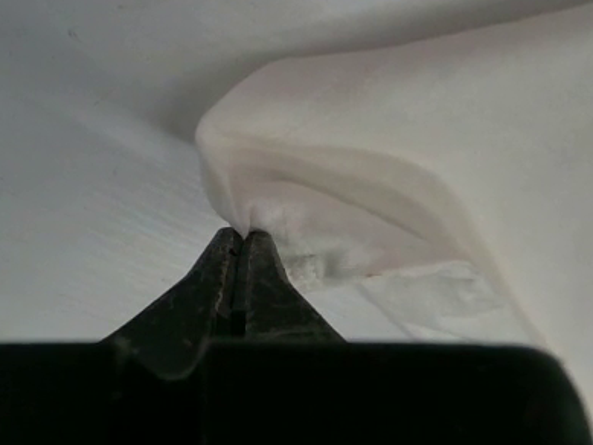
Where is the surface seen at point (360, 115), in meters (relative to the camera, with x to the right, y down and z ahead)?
(0.017, -0.029, 0.162)

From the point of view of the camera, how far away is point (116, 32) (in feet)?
0.462

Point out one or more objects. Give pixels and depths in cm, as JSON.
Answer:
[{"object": "cream cloth", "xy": [525, 157], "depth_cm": 18.3}]

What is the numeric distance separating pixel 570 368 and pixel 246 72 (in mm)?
192

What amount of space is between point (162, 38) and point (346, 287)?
0.106 m

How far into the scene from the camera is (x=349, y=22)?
146 millimetres

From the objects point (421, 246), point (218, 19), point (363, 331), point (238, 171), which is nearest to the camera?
point (218, 19)

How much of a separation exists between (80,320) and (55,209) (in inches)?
1.95

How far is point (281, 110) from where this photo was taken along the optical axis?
15.8cm

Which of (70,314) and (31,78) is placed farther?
(70,314)

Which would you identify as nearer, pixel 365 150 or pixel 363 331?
pixel 365 150

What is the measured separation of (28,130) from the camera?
0.509 ft

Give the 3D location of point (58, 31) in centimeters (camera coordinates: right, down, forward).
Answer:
(-5.8, -4.6, 13.9)

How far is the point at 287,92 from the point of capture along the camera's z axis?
15.5cm

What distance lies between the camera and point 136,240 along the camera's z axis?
18.5 cm

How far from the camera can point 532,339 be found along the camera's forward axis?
0.244m

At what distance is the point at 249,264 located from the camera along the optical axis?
119mm

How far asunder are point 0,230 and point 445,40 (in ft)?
0.455
